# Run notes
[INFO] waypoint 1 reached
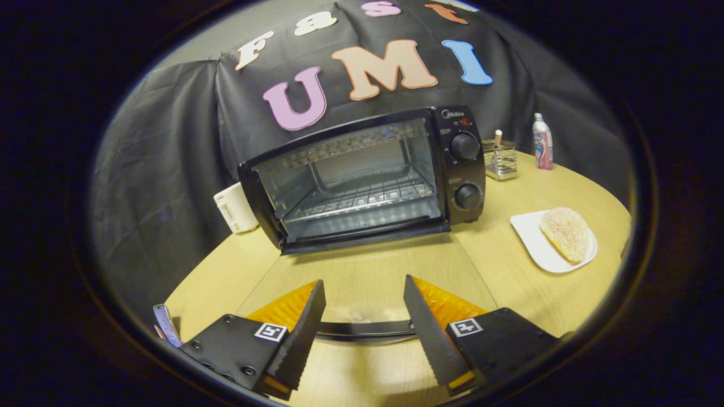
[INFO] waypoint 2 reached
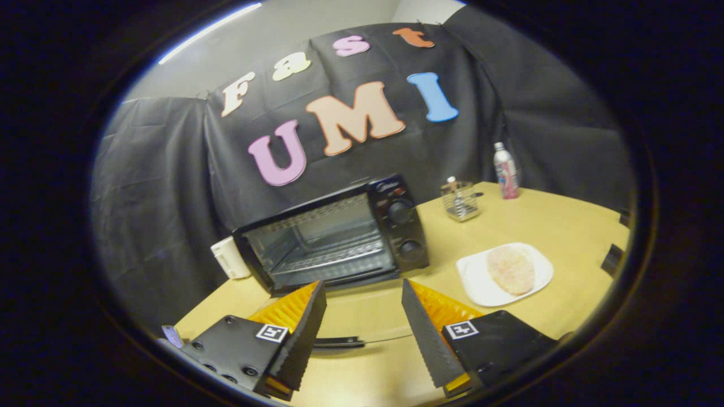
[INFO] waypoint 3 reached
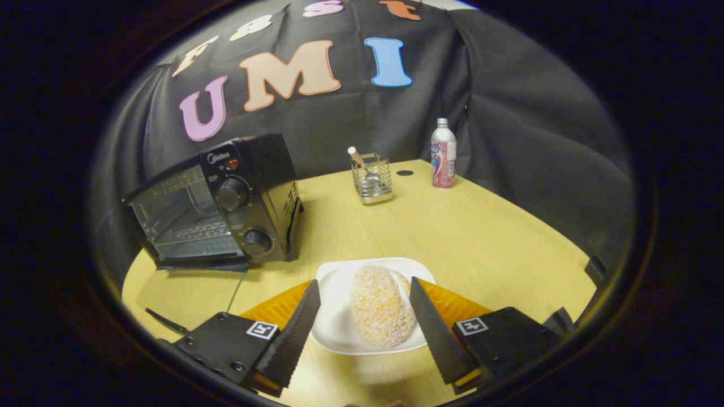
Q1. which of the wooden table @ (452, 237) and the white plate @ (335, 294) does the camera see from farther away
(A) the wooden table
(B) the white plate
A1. (A)

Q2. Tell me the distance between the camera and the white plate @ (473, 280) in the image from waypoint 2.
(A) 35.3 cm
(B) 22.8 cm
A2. (B)

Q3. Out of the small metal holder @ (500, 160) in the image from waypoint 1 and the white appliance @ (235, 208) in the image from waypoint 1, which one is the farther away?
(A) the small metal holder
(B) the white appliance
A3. (B)

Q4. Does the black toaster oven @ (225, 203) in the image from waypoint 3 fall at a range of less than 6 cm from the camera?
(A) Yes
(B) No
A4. (B)

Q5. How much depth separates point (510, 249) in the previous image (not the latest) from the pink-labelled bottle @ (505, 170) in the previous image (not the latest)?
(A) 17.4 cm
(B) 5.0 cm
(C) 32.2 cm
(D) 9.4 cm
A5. (A)

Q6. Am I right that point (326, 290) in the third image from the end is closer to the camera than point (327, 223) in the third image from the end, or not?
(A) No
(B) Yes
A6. (B)

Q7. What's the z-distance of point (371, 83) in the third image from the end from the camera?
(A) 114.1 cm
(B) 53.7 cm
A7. (B)

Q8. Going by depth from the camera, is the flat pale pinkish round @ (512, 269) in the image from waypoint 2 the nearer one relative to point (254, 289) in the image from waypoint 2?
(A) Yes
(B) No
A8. (A)

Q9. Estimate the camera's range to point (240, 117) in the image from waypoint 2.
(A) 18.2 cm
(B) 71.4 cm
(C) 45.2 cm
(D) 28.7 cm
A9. (B)

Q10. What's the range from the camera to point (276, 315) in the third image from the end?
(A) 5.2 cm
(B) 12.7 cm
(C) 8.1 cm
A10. (C)

